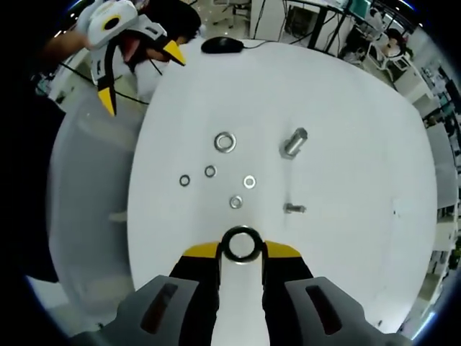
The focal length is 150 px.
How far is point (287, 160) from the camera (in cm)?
23.5
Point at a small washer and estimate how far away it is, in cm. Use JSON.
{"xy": [225, 140], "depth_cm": 24.4}
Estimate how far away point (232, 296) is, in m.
0.193
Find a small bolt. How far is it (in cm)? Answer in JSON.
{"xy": [289, 208], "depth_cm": 20.6}
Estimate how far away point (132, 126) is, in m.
0.249
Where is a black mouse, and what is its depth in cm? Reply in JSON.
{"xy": [217, 45], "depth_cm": 27.3}
